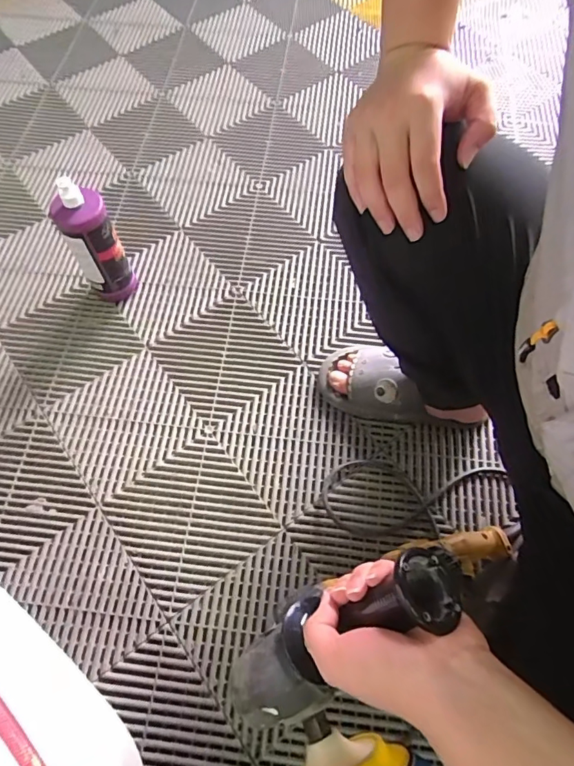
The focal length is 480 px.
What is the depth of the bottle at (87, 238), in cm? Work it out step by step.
Edge pixels: (58, 178), (129, 298)
Real size: about 24.4 cm
Apparent size = sqrt((129 - 58)^2 + (298 - 178)^2) = 139 px
Distance = focal length * real size / apparent size = 480 * 24.4 / 139 = 84.3 cm
